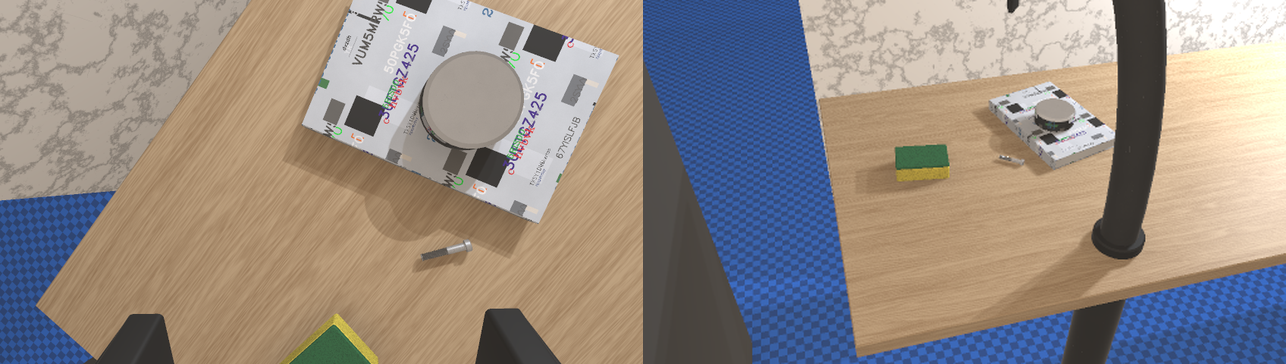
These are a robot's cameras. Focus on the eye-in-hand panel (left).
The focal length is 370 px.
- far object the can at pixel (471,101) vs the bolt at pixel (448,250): bolt
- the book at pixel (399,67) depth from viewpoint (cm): 36.3
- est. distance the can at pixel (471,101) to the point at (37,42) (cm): 50.9
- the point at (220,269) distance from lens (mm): 418
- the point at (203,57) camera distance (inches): 30.8
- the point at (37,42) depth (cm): 45.9
